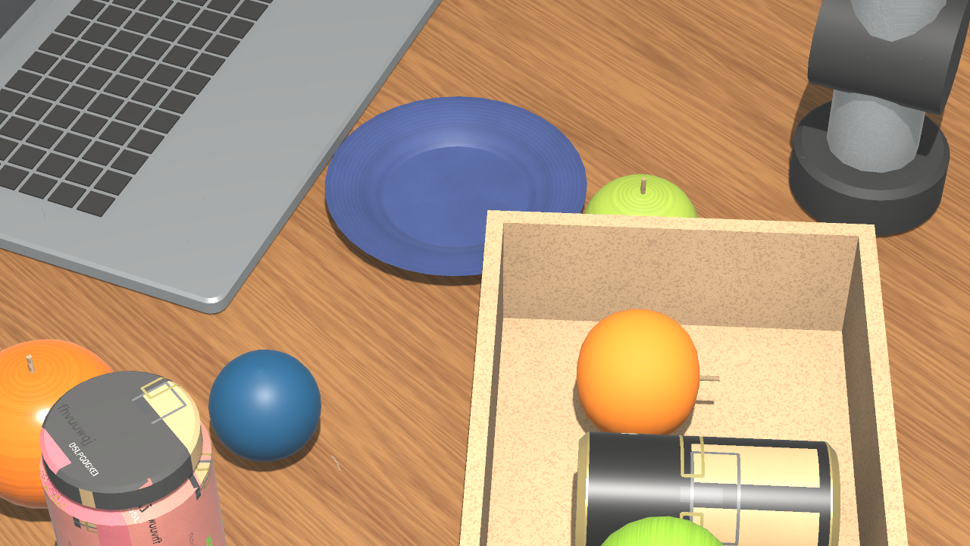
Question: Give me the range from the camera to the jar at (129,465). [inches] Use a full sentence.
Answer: Seen from the camera, the jar at (129,465) lies at a depth of 34.0 in.

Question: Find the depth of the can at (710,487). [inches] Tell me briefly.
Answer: The can at (710,487) is at a depth of 37.7 in.

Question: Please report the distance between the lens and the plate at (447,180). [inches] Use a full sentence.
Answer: The distance between the lens and the plate at (447,180) is 47.1 in.

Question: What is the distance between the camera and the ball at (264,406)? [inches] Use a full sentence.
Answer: From the lens, the ball at (264,406) is about 40.0 in away.

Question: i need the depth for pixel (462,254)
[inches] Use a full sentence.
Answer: The distance from the camera to pixel (462,254) comes out to 45.1 in.

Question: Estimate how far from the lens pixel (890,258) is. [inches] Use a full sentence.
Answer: From the look of it, pixel (890,258) is 45.5 in from the camera.

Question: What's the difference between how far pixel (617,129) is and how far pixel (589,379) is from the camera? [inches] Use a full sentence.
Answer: The camera's distance to pixel (617,129) is greater than its distance to pixel (589,379) by 8.1 in.

